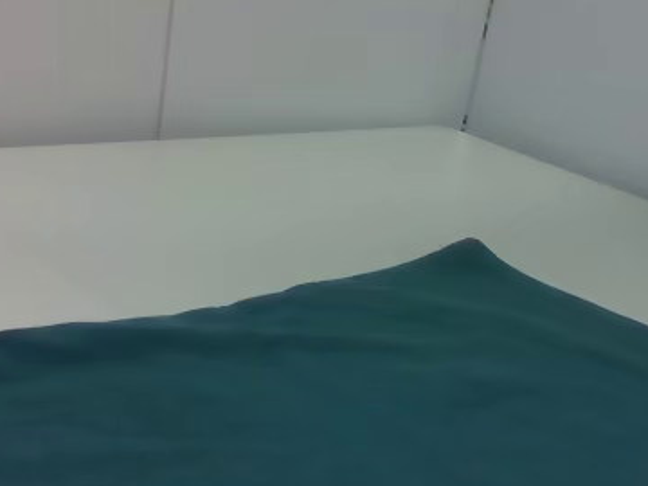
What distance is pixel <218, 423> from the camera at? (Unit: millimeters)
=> Roughly 479 millimeters.
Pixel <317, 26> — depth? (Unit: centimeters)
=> Roughly 103.3 centimeters.
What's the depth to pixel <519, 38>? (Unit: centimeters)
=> Roughly 114.5 centimeters.
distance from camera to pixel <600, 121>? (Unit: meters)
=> Roughly 1.080 meters.
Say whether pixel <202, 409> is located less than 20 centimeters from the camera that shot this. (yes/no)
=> No.
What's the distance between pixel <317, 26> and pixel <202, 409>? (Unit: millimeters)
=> Roughly 612 millimeters.
